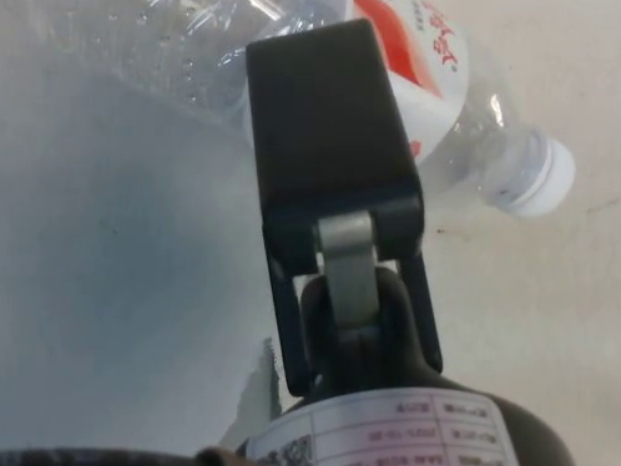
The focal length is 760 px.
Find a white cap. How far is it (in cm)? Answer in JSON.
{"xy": [551, 185], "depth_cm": 28.6}
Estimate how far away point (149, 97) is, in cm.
29.7
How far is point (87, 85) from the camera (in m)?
0.291
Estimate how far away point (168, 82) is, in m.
0.228
